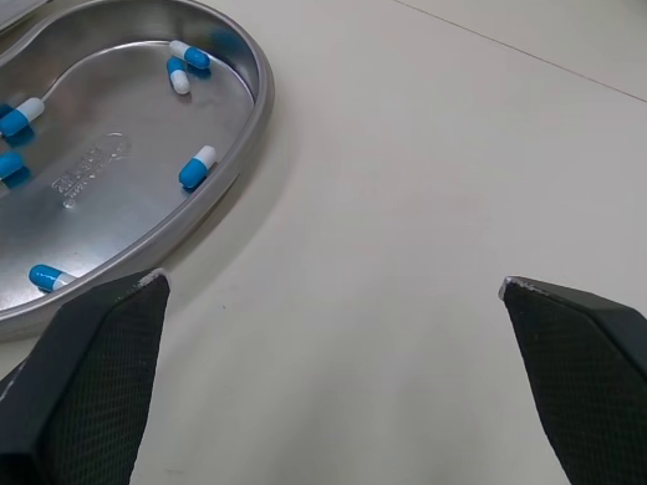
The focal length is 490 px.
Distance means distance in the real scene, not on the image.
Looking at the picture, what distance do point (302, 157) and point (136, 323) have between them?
139 millimetres

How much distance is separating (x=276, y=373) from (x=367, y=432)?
0.033 meters

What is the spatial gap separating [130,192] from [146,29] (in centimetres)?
8.7

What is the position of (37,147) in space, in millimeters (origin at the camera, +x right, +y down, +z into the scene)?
(-117, -39, 195)

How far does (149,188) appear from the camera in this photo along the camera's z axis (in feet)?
0.637

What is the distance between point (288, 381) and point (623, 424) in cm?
10.4

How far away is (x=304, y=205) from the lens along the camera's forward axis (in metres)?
0.194

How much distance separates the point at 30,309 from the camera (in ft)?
0.453

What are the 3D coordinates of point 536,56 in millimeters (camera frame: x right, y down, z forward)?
(115, -101, 269)

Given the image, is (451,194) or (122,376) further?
(451,194)

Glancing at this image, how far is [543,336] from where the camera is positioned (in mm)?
88

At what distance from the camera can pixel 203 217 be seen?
0.183 meters

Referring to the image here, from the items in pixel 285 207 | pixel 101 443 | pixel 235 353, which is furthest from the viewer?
pixel 285 207

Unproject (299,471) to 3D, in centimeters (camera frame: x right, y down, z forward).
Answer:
(-0.7, 6.7, 13.9)

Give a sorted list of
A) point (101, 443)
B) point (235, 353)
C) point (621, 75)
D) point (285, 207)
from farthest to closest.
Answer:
1. point (621, 75)
2. point (285, 207)
3. point (235, 353)
4. point (101, 443)

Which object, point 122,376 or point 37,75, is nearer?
point 122,376

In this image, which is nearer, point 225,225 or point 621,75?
point 225,225

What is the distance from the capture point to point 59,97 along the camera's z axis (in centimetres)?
20.7

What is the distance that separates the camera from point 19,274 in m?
0.164

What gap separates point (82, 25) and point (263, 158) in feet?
0.331

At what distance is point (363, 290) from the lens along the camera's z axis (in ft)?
0.572

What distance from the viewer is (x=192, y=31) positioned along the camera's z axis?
0.738ft

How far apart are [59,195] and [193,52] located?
0.089 meters
